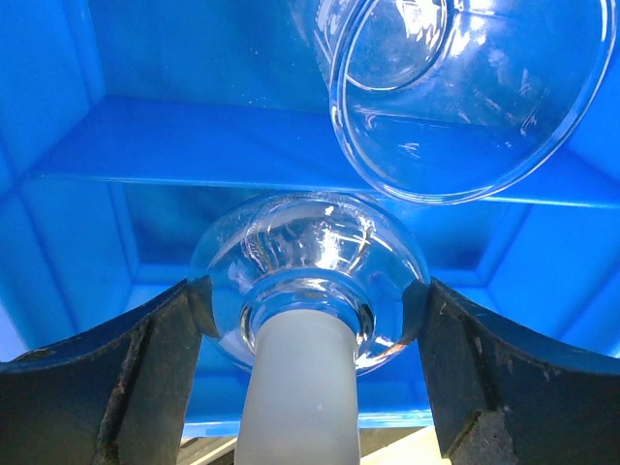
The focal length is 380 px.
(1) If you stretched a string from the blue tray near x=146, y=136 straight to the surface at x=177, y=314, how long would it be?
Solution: 0.055 meters
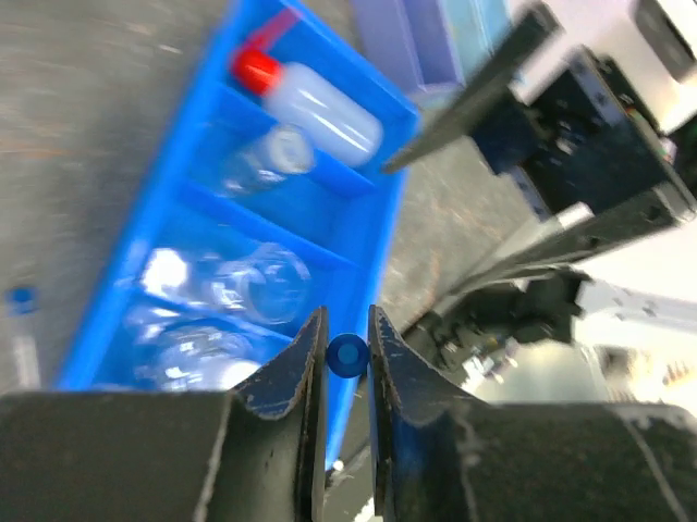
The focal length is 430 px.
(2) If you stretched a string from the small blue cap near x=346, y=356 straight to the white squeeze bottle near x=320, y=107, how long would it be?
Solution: 0.313 meters
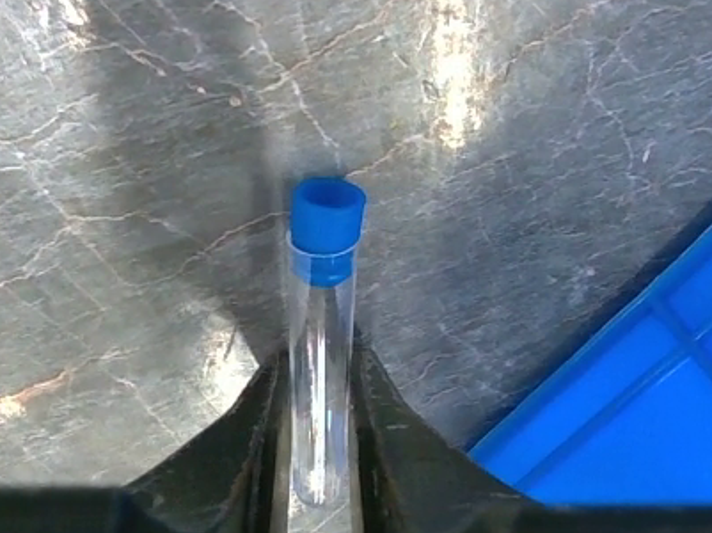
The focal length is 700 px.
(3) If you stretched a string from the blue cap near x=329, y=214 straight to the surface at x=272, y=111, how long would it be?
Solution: 0.020 meters
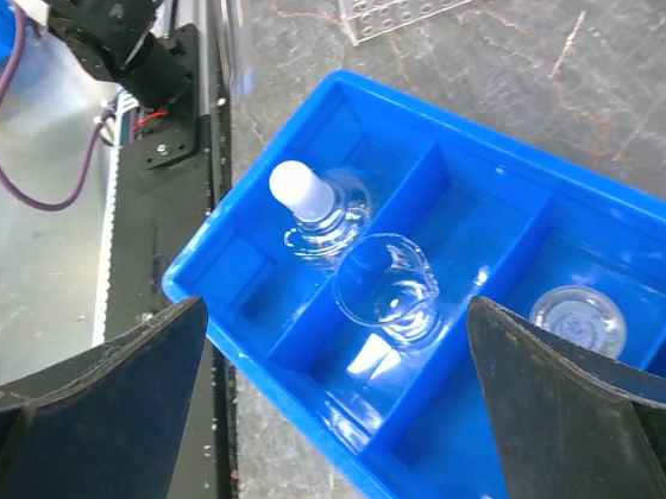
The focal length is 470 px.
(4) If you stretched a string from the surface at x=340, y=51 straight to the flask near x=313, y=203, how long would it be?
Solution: 0.237 meters
